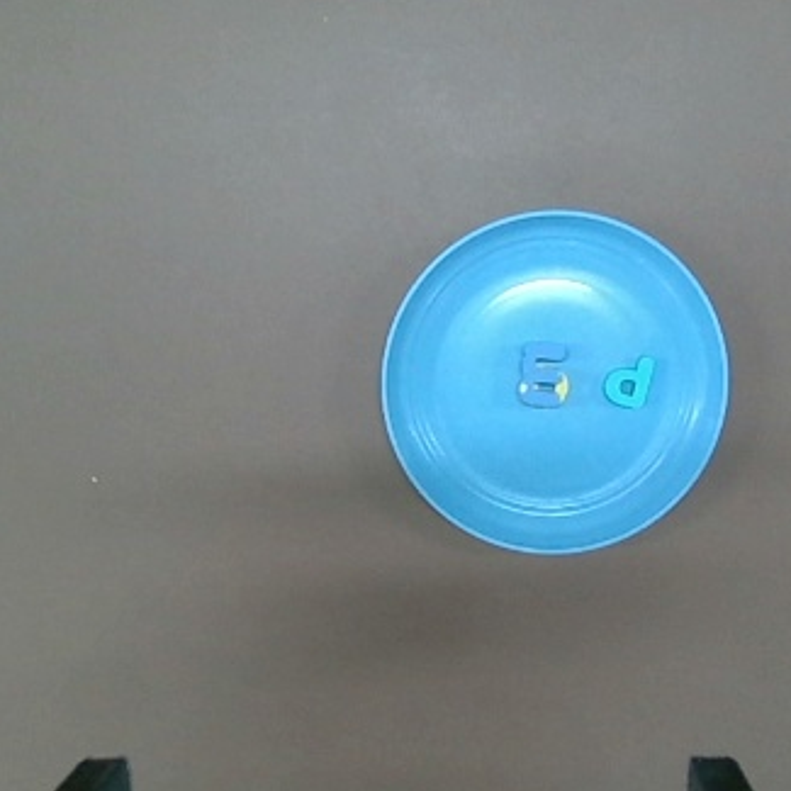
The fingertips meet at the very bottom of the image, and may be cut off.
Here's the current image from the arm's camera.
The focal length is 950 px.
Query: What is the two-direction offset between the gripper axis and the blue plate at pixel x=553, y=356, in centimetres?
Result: It's 5.7 cm right and 6.6 cm up.
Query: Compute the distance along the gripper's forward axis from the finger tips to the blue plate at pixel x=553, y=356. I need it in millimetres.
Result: 393 mm ahead.
